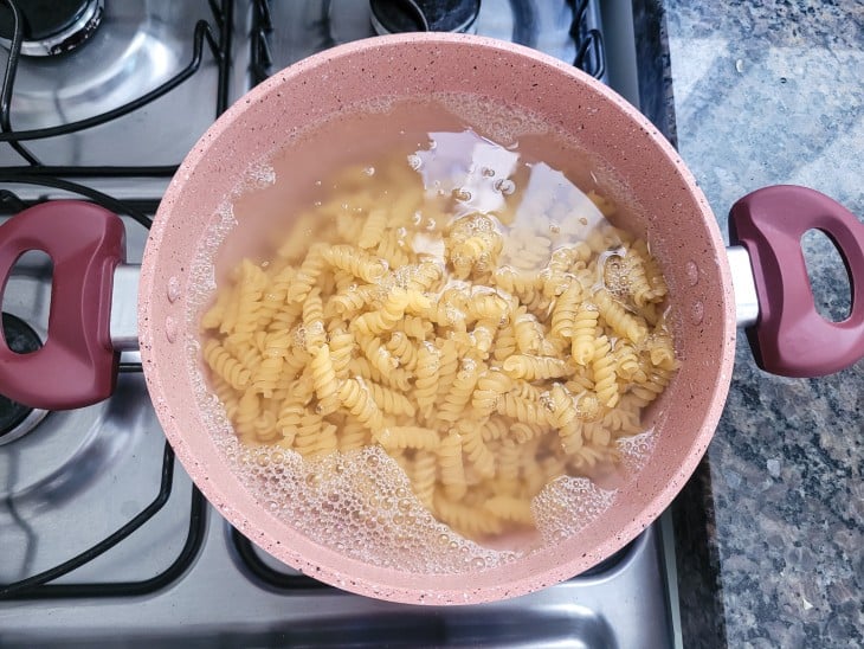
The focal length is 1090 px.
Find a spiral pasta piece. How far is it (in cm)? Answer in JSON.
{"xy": [535, 367], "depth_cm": 50.8}
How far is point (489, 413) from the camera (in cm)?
51.6
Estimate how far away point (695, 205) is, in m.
0.481
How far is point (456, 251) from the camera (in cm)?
52.8
